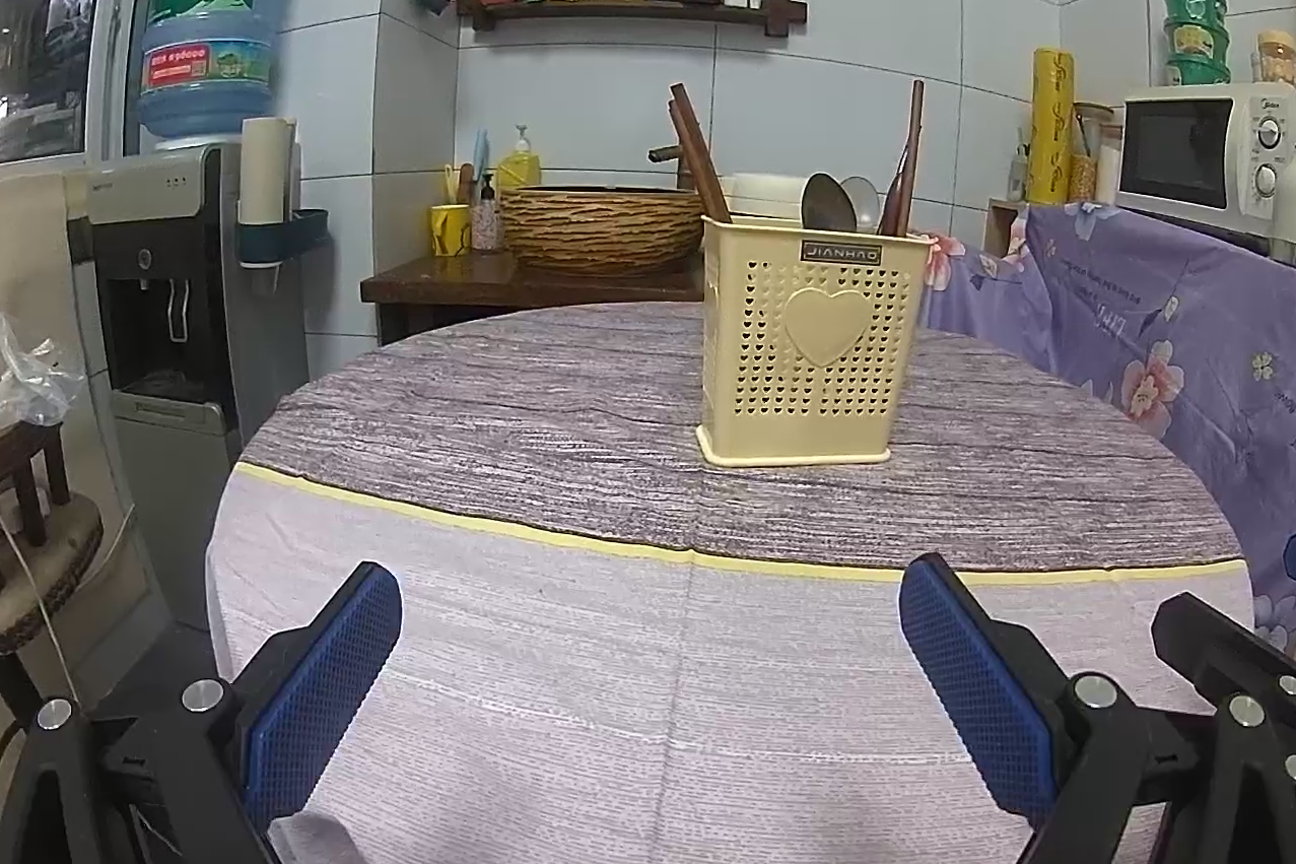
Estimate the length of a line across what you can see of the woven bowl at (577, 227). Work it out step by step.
True span ≈ 13.9 cm
Edges: (601, 188), (601, 273)
Span in the image = 273 − 188 = 85 px
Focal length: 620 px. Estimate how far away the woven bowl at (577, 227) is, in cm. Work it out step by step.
Distance = focal length × true span ÷ span in the image = 620 × 13.9 ÷ 85 = 101.4 cm
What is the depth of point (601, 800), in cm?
16.8
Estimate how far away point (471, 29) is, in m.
1.234
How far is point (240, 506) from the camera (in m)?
0.310
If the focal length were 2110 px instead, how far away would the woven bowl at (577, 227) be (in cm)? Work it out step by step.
Distance = focal length × true span ÷ span in the image = 2110 × 13.9 ÷ 85 = 345.0 cm
